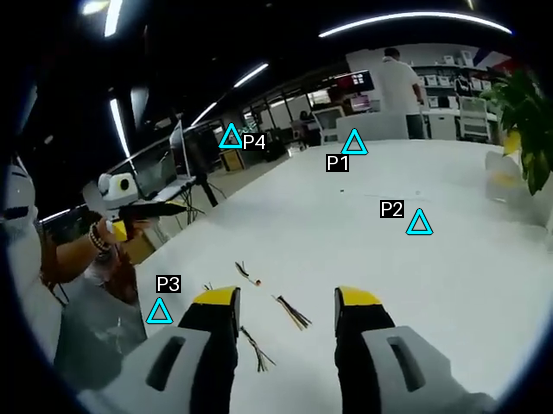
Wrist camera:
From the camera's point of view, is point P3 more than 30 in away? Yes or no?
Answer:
No
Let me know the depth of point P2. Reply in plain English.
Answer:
About 11.1 in.
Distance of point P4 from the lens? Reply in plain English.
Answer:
Somewhere near 214.1 in.
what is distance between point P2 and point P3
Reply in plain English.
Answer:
It's about 22.6 in.
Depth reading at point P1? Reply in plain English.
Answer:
It's roughly 39.5 in from the lens.
